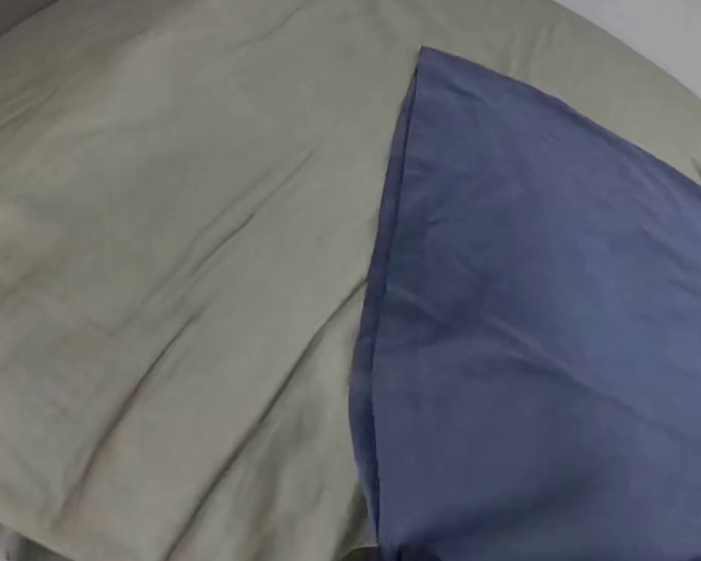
How far is pixel [96, 309] from me, looking through this camera (inches)? 7.8 inches.
How far does pixel [355, 4] lie from the point of view of this shot (inches)? 18.8 inches.
Can you tell me which is farther away, pixel [636, 149] or pixel [126, 528]? Pixel [636, 149].
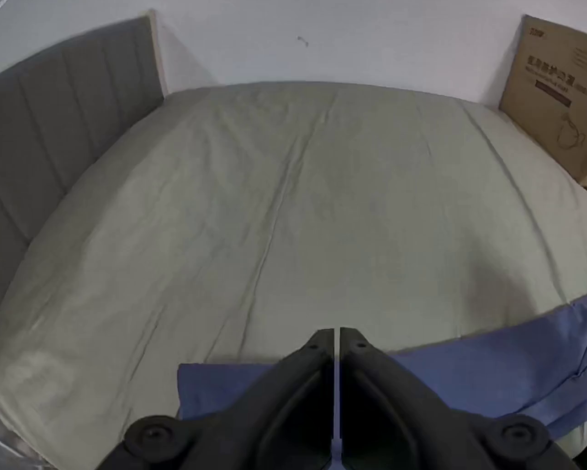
How far is pixel [429, 145] from me, looking through this camera (inches)? 21.4 inches.
How far does pixel [500, 192] lie from the point of view of this shot (inches)? 16.6 inches.
Can you tell me which is farther away, pixel [431, 32] or pixel [535, 177]? Pixel [431, 32].
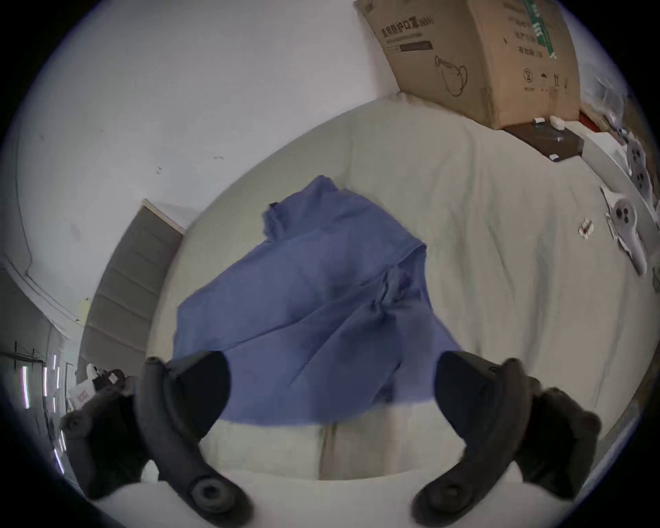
How far is pixel [447, 231] from me, looking through this camera (inches)? 9.1 inches.
How far does pixel [218, 164] lie from the point of view of this shot (inches)? 32.9 inches.
Can you tell me which is farther away, pixel [463, 135] or pixel [270, 182]? Pixel [270, 182].
